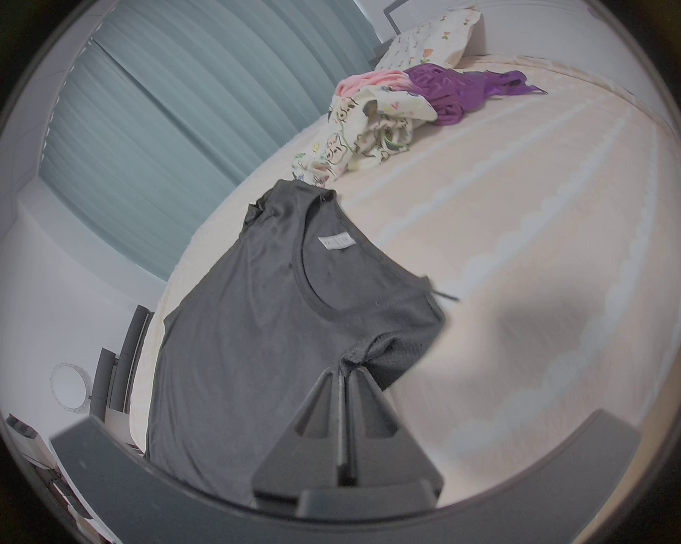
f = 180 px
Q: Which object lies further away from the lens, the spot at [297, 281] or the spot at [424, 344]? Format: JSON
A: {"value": "spot at [297, 281]"}
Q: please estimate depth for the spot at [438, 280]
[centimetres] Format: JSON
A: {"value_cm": 11.4}
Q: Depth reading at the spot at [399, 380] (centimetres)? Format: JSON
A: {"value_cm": 9.2}
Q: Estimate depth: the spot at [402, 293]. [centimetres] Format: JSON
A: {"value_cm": 12.1}
